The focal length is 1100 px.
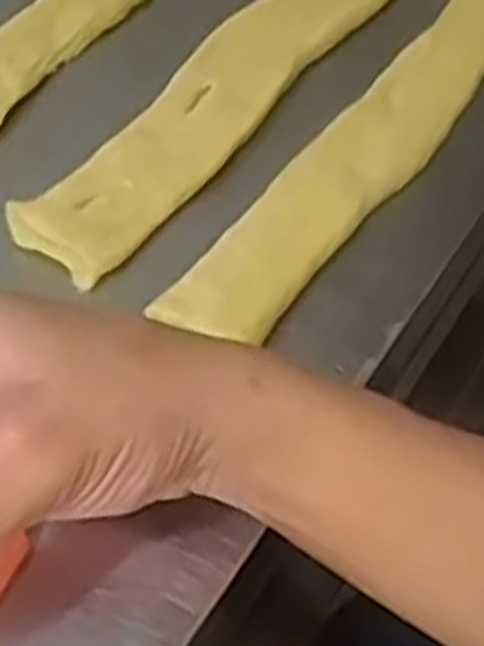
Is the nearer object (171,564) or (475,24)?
(171,564)

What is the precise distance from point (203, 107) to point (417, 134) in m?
0.10

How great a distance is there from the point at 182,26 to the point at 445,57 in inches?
5.76

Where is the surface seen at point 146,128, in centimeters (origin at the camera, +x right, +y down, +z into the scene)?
(-4.4, -9.0, 51.0)

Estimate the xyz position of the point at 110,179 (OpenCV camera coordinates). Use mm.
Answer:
(-57, -63, 483)

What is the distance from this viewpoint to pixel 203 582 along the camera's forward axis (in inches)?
14.81

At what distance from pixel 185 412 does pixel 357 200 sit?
18.5cm

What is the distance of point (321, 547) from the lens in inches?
14.16

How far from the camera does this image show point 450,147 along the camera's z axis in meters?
0.53

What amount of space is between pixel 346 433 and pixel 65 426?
0.09m

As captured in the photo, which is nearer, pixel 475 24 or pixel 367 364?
pixel 367 364

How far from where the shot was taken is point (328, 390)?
347 mm

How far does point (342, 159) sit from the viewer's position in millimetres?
493

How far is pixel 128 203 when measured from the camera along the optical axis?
1.564 ft

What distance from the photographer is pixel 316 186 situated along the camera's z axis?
0.48 m

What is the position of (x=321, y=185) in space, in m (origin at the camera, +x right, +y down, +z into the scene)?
(0.035, -0.061, 0.482)

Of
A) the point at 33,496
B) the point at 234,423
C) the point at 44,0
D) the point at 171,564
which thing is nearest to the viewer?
the point at 33,496

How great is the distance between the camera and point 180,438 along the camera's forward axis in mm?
324

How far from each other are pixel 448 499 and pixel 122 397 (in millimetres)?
109

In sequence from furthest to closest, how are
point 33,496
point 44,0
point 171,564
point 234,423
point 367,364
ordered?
1. point 44,0
2. point 367,364
3. point 171,564
4. point 234,423
5. point 33,496

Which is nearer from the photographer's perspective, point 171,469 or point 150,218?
point 171,469

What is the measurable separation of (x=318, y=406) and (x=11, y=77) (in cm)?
28.1

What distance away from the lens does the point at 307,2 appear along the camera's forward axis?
0.57 meters
